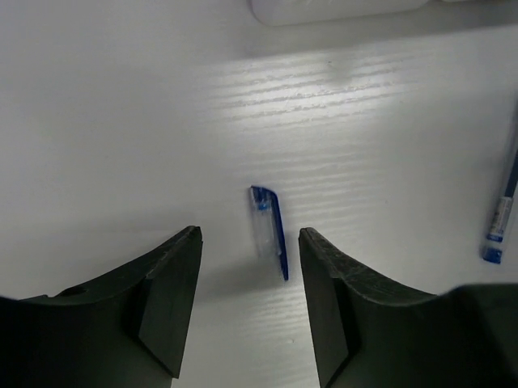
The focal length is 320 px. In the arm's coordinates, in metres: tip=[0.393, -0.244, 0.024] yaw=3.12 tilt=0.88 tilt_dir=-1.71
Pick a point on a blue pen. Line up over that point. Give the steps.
Blue pen: pixel (269, 230)
Where the gripper would land: (247, 230)
Offset right in the image ≈ 0.011 m
Offset up in the image ≈ -0.001 m
Image right, in the arm's axes = (cos(yaw), sin(yaw)) = (cos(3.12), sin(3.12)) = (-1.000, 0.022)
Image up, in the arm's axes = (-sin(yaw), cos(yaw)) = (-0.022, -1.000)
Move = offset right · image right + offset up · image up = 0.011 · (-1.000, 0.022) + (-0.001) · (-0.022, -1.000) = (-0.011, 0.001) m
Target = tip + move = (0.393, -0.244) + (-0.011, 0.001) = (0.382, -0.243) m
Length of the move = √((-0.011)² + 0.001²) = 0.011 m
Lined up to begin with (within 0.02 m)? 0.011 < 0.02, so yes
